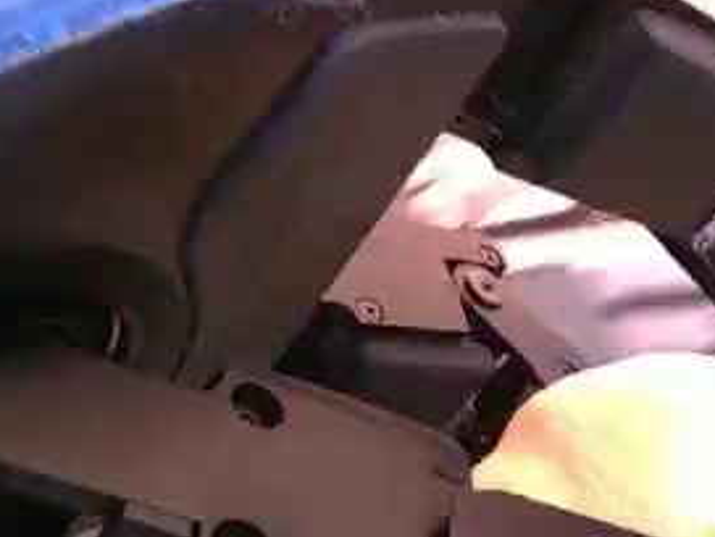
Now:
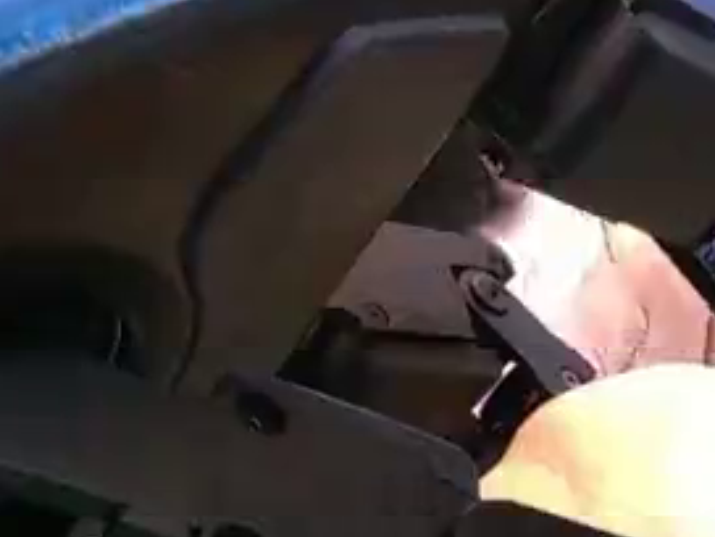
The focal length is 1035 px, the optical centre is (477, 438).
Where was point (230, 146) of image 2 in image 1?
on the gripper
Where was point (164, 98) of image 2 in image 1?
on the gripper
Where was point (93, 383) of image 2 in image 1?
on the gripper
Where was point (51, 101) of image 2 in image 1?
on the gripper
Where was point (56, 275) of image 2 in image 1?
on the gripper
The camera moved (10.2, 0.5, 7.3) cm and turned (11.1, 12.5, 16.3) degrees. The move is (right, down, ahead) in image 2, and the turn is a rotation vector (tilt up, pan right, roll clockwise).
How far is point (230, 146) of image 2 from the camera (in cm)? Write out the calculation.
Match in image 1: it moves with the camera, so can't triangulate
Estimated depth ≈ 6.4 cm
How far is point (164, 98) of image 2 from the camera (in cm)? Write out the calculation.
Match in image 1: it moves with the camera, so can't triangulate
Estimated depth ≈ 5.8 cm
